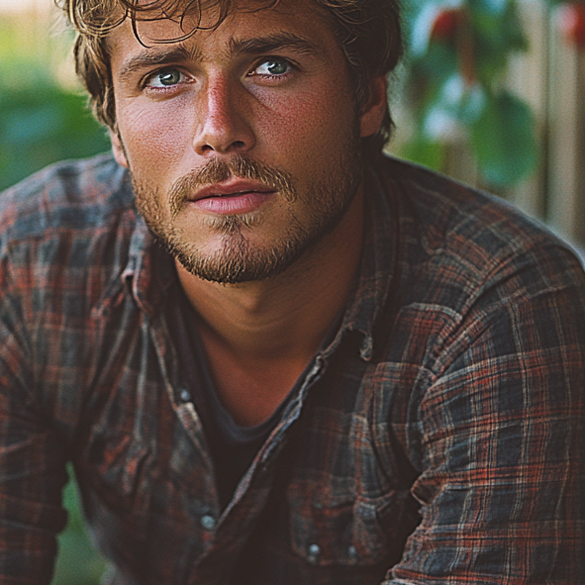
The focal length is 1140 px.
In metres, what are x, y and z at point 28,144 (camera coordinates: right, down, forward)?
(-0.88, -0.50, 3.74)

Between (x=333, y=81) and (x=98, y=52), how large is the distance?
0.33 meters

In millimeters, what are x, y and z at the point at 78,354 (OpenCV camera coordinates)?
(-294, 86, 1553)

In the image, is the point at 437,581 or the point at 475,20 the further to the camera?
the point at 475,20

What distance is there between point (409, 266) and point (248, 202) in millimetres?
246

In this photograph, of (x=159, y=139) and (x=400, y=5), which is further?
(x=400, y=5)

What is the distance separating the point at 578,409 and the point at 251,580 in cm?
52

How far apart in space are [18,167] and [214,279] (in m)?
2.54

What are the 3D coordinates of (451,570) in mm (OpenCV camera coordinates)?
(181, 317, 1329)

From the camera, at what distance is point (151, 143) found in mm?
1416

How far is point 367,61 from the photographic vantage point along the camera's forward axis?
154 cm

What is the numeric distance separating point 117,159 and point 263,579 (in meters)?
0.61

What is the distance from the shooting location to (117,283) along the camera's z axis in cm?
157

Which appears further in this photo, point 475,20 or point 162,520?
point 475,20

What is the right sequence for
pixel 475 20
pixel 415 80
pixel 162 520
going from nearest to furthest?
pixel 162 520 < pixel 475 20 < pixel 415 80

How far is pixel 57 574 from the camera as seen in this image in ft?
8.60

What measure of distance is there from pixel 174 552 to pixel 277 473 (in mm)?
205

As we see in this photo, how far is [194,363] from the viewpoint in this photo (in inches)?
61.1

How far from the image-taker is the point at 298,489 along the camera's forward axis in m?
1.50

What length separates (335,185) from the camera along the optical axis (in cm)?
143

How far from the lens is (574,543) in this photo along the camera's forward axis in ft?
4.40

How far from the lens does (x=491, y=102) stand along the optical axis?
200cm

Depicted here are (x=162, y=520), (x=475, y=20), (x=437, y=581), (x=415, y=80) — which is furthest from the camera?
(x=415, y=80)
